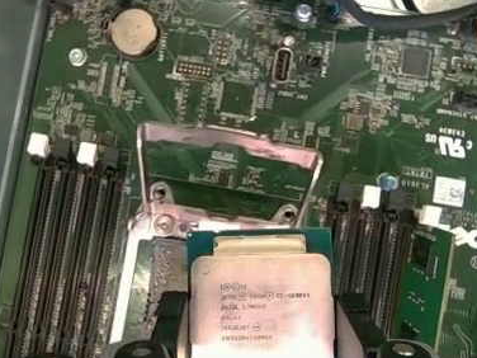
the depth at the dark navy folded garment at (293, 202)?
No dark navy folded garment in view
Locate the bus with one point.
Bus not found
Locate a coin battery and estimate the distance from the camera (mm).
(135, 31), 215 mm
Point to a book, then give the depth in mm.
Book not found
Point to the cpu cover, then give the depth in mm.
(228, 175), 216 mm
Locate the held cpu and estimate the distance from the camera (mm).
(260, 333), 149 mm
